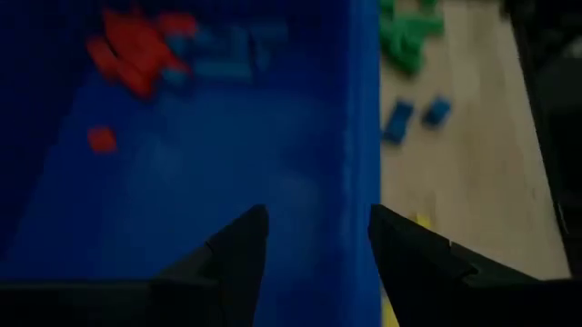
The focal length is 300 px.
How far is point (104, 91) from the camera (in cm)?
45.7
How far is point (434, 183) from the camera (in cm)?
41.1
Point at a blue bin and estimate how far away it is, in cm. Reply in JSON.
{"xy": [231, 146], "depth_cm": 42.8}
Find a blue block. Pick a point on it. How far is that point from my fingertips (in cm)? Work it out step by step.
Where the fingertips would meet: pixel (320, 217), depth ≈ 11.0 cm
Blue block: pixel (395, 131), depth ≈ 42.5 cm
Forward = object depth - fingertip depth = 42.5 - 11.0 = 31.5 cm
Right of the fingertips ≈ 13.7 cm
Down from the fingertips ≈ -6.9 cm
Total distance = √(forward² + right² + down²) = √(31.5² + 13.7² + (-6.9)²) = 35.0 cm
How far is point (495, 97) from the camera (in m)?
0.464
